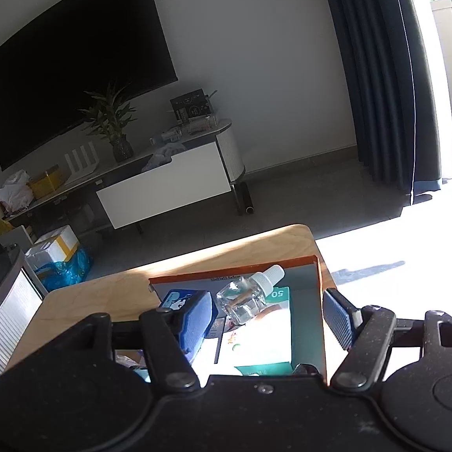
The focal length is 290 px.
will need to grip the bottle at pixel [243, 297], how wide is it -> 0.036 m
Depth estimate for the bottle at pixel [243, 297], please. -> 0.276 m
Check the length of the bottle at pixel [243, 297]. -> 0.074 m
